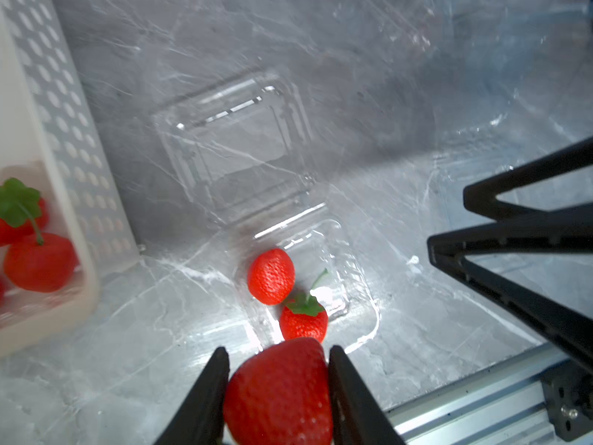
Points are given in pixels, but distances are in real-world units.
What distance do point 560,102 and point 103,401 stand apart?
20.49 inches

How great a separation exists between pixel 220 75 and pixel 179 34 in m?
0.04

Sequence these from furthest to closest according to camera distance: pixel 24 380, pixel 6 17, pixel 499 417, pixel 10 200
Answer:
pixel 499 417 → pixel 24 380 → pixel 10 200 → pixel 6 17

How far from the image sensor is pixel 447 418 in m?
0.26

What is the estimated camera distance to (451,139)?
259 millimetres

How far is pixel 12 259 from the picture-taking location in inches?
5.85

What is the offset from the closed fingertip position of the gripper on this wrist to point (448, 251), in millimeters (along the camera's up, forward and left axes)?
(36, 32, -80)

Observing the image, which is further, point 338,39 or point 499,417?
point 499,417

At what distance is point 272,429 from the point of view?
0.07 metres

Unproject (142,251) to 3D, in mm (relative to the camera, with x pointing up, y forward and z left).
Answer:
(-22, 194, 125)

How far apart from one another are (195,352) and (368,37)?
0.31 m

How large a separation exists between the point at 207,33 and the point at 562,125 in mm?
381

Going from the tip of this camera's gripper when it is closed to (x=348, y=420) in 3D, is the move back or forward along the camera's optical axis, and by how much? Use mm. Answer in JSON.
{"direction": "back", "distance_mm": 34}

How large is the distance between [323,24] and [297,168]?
12.8cm

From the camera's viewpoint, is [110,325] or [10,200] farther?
[110,325]

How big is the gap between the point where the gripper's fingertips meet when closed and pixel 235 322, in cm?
12.8

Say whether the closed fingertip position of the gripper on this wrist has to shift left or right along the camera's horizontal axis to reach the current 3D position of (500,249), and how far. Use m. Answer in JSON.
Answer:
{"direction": "right", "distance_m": 0.091}

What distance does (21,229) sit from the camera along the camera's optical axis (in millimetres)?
153

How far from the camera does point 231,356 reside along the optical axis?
0.689 ft

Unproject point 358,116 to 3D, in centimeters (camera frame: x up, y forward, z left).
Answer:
(9.3, 23.6, -5.8)

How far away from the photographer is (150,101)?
195 millimetres

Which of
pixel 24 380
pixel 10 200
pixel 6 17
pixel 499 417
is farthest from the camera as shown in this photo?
pixel 499 417

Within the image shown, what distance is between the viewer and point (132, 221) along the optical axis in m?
0.19

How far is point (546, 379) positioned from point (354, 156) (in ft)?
1.00

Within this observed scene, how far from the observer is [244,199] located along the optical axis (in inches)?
8.36

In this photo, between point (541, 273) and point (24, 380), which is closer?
point (24, 380)

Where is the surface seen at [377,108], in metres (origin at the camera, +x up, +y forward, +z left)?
(0.102, 0.241, -0.076)
